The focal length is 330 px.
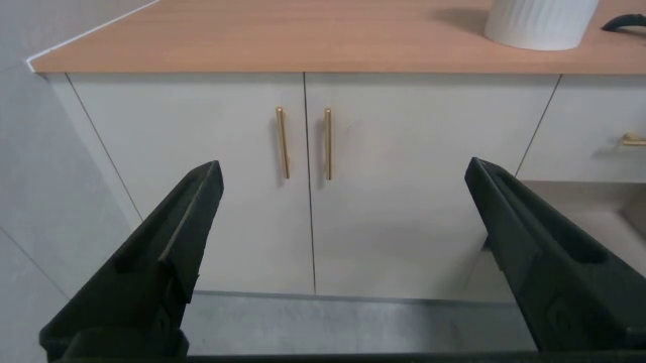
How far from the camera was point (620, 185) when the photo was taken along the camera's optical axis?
79.2cm

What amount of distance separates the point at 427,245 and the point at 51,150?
0.796m

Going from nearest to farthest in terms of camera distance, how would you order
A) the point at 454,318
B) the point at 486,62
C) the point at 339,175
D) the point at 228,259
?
the point at 486,62 < the point at 339,175 < the point at 228,259 < the point at 454,318

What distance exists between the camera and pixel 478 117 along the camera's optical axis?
1.871ft

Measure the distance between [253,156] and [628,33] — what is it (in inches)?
29.69

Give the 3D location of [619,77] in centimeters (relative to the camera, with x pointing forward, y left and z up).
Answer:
(51.3, -46.6, 16.7)

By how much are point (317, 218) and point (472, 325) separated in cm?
64.1

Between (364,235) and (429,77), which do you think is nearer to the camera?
(429,77)

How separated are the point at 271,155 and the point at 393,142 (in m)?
0.233

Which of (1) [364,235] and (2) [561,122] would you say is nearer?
(2) [561,122]

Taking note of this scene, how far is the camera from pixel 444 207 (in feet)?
2.362

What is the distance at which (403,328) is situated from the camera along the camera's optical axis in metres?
1.007

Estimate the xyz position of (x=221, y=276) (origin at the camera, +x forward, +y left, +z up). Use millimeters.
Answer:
(928, 286, -264)

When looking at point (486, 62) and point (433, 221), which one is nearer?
point (486, 62)

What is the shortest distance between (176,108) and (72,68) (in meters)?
0.165

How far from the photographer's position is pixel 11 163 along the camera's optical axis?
49.9 centimetres

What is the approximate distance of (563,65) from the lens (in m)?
0.496

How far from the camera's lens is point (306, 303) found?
3.525 ft

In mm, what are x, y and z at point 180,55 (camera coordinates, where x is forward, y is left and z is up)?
(536, 233, 208)

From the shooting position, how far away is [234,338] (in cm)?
99.2

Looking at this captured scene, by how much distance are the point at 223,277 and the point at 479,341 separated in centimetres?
77.6

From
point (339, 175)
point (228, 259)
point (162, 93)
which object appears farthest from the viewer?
point (228, 259)

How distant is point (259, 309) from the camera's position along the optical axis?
1.059 metres
